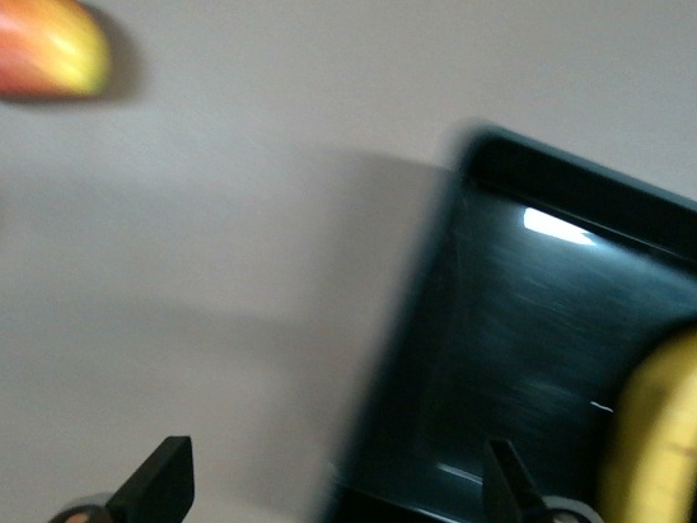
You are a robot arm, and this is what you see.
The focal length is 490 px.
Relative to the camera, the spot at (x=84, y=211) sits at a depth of 32.4 cm.
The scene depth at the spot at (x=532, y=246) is 30.2 cm.
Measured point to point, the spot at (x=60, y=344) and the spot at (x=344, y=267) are 19.9 cm apart.
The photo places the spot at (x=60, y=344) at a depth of 33.5 cm.
